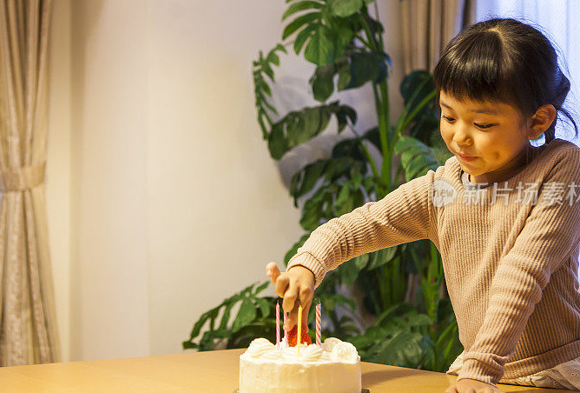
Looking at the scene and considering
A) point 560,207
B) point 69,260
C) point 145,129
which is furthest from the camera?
point 69,260

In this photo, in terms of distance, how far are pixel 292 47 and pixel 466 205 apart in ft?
6.38

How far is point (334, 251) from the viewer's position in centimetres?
123

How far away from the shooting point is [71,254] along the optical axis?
10.7 feet

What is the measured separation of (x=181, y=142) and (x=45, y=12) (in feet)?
3.09

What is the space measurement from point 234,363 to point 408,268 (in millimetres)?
1757

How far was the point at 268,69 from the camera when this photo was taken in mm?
2770

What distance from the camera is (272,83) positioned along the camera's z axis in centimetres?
296

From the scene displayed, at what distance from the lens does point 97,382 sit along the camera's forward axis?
115 centimetres

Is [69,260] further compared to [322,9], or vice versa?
[69,260]

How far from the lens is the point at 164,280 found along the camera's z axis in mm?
2683

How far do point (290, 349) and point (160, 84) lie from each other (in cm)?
181

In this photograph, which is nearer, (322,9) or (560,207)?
(560,207)

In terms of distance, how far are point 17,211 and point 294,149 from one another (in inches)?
46.8

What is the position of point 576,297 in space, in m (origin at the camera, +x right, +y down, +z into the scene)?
(0.46, 0.16, 1.17)

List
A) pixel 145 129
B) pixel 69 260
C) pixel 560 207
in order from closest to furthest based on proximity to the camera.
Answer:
pixel 560 207, pixel 145 129, pixel 69 260

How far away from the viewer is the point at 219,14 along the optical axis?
111 inches

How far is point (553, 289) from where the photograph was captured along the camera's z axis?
1148mm

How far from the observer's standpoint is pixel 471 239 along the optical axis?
1.20 m

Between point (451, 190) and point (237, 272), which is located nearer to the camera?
point (451, 190)

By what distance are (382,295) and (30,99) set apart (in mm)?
1689

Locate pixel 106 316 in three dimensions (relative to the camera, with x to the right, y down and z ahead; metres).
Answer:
(-0.75, 0.49, 2.94)

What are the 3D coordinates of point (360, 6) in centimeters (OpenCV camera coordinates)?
(26, -69, 264)
